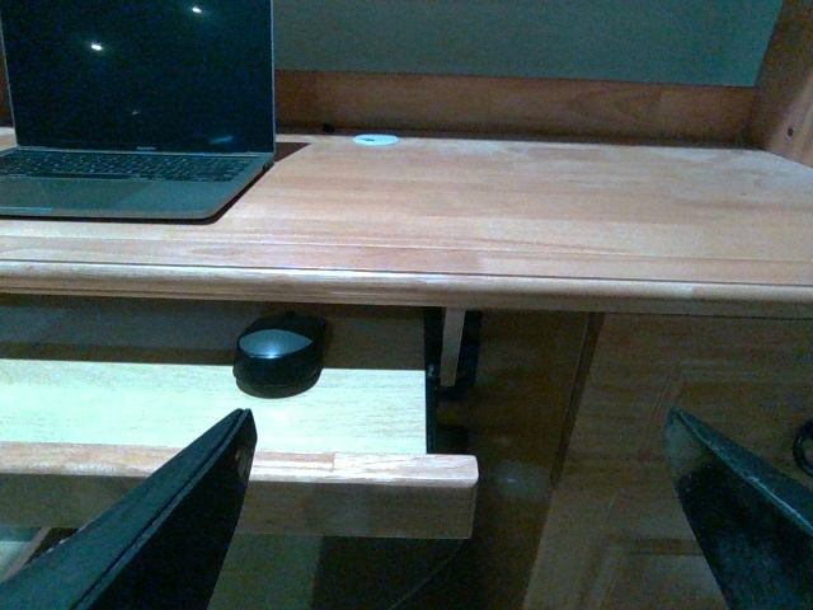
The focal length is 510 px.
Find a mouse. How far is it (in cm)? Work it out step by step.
Pixel: (281, 350)
Edge pixels: (236, 350), (323, 359)
Size in pixels = √((323 - 236)² + (359 - 350)²) = 87 px
True size ≈ 5.9 cm
Distance from the camera = focal length · true size / size in pixels = 510 · 5.9 / 87 = 34.6 cm
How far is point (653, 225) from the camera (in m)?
0.42
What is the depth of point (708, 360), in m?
0.36
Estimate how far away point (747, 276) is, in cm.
34.0
